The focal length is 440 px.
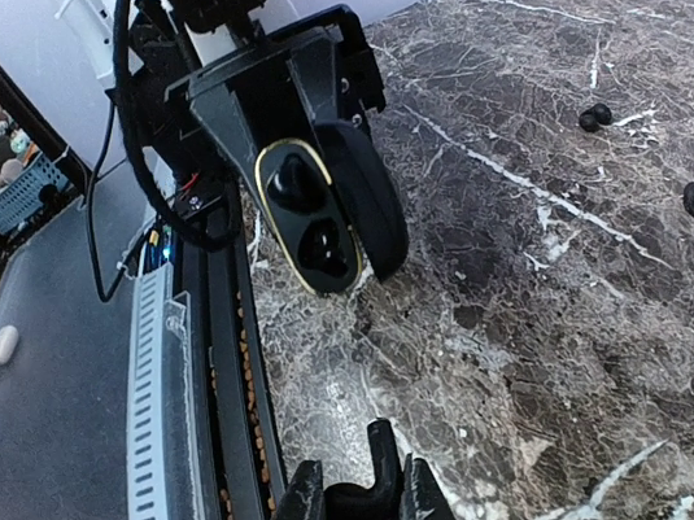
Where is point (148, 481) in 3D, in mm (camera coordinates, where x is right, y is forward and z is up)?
(-135, 255, -150)

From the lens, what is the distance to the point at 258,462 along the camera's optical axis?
241mm

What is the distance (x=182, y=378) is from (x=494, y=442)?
0.714 ft

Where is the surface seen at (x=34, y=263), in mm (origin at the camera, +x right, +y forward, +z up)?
(-495, 586, -8)

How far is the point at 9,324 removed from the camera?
50.3cm

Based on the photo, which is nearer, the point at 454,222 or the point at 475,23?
the point at 454,222

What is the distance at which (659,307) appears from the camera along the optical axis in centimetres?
19.0

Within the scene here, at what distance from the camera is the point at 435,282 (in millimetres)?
265

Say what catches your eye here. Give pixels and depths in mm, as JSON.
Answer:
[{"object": "black stemmed earbud", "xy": [380, 450], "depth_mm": 100}]

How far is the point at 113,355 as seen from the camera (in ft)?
1.154

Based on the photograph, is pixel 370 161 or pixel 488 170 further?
pixel 488 170

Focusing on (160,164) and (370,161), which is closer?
(370,161)

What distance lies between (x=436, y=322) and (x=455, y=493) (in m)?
0.097

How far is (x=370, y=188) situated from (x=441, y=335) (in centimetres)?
13.9

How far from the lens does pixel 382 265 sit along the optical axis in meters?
0.126

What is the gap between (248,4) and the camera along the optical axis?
148mm

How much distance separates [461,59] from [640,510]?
1.376 ft

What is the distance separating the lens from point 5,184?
694 millimetres
